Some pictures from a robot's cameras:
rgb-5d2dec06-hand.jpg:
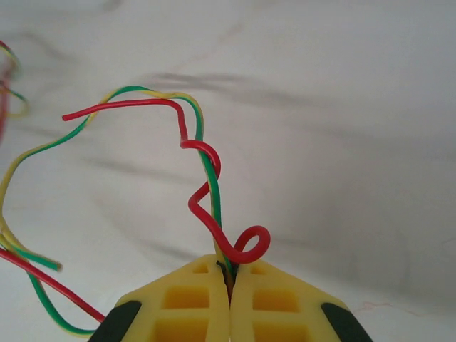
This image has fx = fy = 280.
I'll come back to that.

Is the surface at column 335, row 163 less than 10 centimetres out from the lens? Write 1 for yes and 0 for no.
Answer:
0
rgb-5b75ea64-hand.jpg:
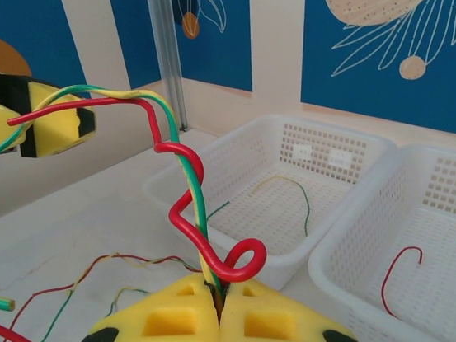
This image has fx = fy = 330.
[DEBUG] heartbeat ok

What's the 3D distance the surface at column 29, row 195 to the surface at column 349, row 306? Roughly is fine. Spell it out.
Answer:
Seventy centimetres.
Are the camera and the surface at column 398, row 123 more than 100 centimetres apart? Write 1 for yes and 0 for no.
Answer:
0
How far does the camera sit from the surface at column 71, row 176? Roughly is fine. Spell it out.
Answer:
Seventy-seven centimetres.
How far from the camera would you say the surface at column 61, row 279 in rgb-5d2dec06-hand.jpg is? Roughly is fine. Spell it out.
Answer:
Eighteen centimetres.
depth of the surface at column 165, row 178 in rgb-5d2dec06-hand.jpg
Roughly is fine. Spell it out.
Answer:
Seventeen centimetres.
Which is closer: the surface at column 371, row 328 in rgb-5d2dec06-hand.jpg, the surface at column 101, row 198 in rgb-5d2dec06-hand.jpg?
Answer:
The surface at column 371, row 328 in rgb-5d2dec06-hand.jpg.
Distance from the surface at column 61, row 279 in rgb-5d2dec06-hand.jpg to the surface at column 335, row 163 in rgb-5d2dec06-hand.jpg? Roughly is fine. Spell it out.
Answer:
Eighteen centimetres.
